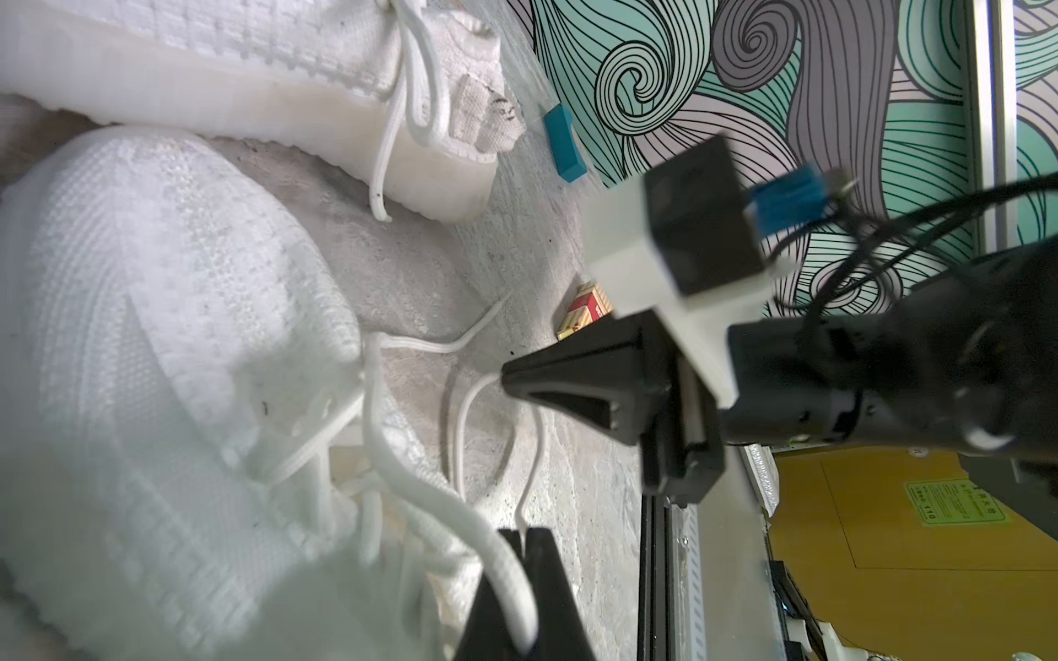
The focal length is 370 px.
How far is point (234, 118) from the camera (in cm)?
11.9
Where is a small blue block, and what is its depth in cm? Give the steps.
Location: (571, 166)
Endpoints: (554, 107), (575, 179)
Size in pixels = √((575 − 554)² + (179 − 107)²) = 75 px
True size ≈ 8.4 cm
Distance = focal length × true size / size in pixels = 370 × 8.4 / 75 = 41.4 cm
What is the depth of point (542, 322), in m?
0.299
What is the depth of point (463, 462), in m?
0.195
